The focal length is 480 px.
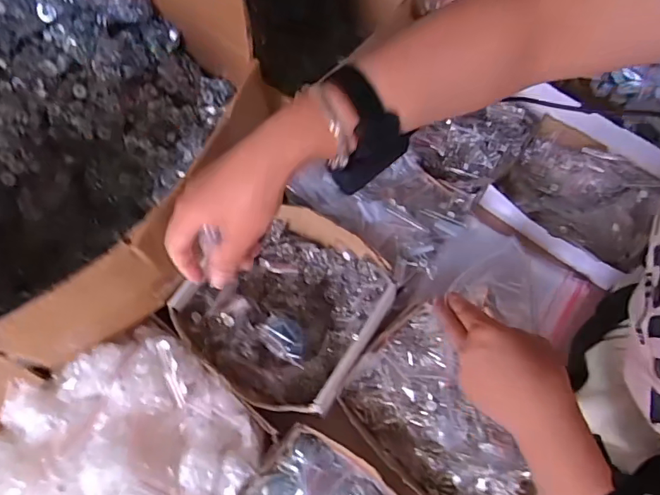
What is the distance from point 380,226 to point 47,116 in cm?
39.6

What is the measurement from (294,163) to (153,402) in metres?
0.302

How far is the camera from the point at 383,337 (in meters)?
0.562

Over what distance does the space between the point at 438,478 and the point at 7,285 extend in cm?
51.7

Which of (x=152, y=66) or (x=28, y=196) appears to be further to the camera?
(x=152, y=66)

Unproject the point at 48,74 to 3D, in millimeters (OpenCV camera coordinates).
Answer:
(-300, -185, 527)

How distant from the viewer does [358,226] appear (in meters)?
0.611

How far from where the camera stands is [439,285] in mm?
591

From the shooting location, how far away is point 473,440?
0.517 metres

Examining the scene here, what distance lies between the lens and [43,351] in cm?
46.6

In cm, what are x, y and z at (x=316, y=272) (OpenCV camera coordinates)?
(-1.7, 3.2, 61.7)

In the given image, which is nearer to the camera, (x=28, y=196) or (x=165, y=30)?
(x=28, y=196)

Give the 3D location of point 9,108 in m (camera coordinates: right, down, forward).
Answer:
(-0.336, -0.145, 0.516)

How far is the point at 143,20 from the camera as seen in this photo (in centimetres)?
55.7

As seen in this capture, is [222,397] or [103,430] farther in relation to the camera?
[222,397]

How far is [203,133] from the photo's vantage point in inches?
21.23

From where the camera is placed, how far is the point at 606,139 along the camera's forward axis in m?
0.647

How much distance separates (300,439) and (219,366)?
12.2 cm

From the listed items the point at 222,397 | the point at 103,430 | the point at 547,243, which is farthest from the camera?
the point at 547,243

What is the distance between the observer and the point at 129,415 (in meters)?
0.473

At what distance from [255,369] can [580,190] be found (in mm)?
500

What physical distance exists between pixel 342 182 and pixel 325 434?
11.14 inches

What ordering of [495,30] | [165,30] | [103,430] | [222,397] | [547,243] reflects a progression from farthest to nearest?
[547,243], [165,30], [222,397], [103,430], [495,30]
